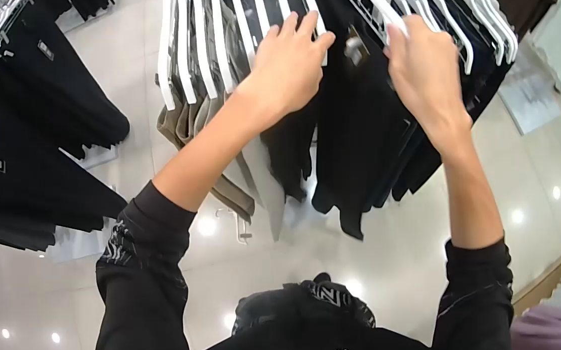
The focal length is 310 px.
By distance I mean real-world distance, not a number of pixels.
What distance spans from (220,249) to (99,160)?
3.539ft

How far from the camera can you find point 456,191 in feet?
1.008

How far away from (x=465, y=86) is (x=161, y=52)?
2.454ft

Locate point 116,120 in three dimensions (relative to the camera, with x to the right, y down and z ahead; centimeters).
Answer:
(-106.1, -32.9, 177.0)

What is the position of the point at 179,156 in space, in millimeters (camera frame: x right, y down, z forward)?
(-110, -19, 324)

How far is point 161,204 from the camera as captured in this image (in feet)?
1.058

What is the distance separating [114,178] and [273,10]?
72.77 inches

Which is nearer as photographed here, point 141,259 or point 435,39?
point 435,39

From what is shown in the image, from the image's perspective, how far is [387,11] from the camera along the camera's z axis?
30.8 cm

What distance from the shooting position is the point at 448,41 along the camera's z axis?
250 millimetres

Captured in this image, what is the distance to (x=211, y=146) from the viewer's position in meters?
0.306

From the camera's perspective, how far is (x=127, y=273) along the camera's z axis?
29.1 centimetres

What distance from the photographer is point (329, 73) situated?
53.1 centimetres

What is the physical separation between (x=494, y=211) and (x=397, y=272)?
1.375m

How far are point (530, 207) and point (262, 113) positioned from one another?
1932 millimetres

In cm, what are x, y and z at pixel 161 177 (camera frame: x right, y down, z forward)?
(-13.2, 0.5, 32.7)

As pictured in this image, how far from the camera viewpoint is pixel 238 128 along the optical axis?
298mm

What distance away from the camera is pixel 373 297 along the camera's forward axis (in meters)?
1.578

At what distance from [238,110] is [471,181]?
25.6cm
